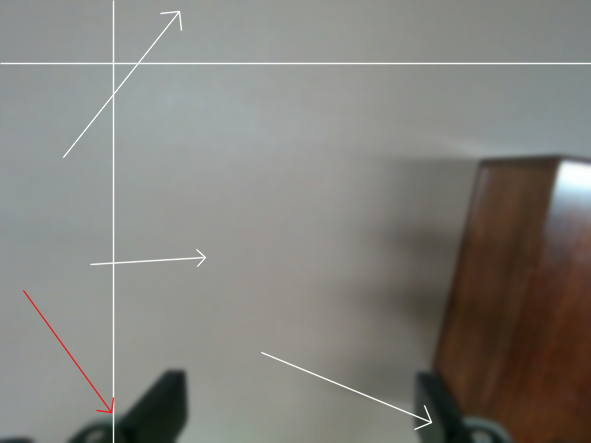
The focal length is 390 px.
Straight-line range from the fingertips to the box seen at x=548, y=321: 13.0 inches.
